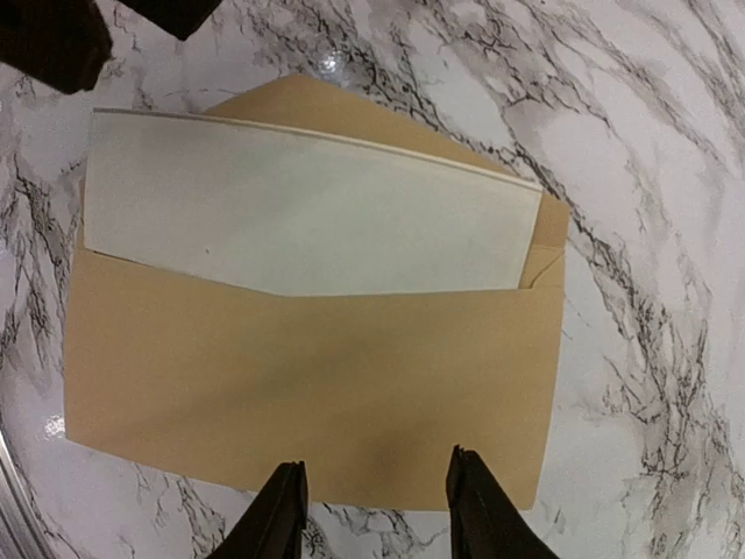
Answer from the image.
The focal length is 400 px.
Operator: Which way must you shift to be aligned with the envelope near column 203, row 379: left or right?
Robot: Left
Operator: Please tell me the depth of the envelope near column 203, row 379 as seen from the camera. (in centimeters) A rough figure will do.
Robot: Roughly 15 centimeters
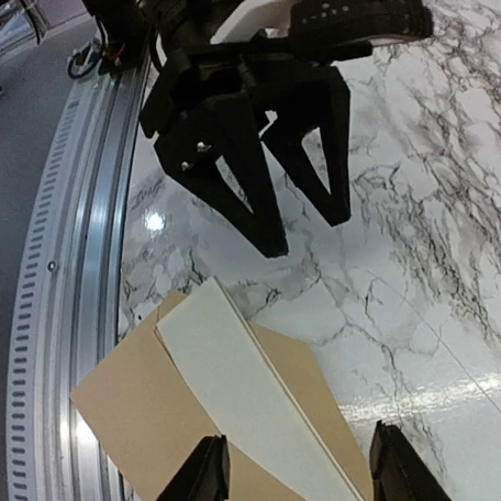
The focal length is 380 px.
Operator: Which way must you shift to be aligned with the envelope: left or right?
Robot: Left
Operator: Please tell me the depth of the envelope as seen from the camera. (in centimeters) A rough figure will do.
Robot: Roughly 26 centimeters
